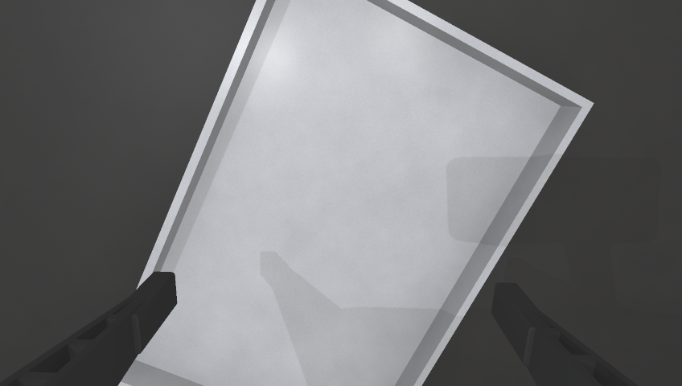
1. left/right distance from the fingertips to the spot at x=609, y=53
right by 13.7 cm
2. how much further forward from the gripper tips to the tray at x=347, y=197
about 8.1 cm
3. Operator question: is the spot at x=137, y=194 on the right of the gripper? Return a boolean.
false
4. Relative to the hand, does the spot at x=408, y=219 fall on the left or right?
right
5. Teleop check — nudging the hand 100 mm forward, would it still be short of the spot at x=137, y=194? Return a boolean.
false
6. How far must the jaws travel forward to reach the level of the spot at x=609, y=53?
about 9.1 cm
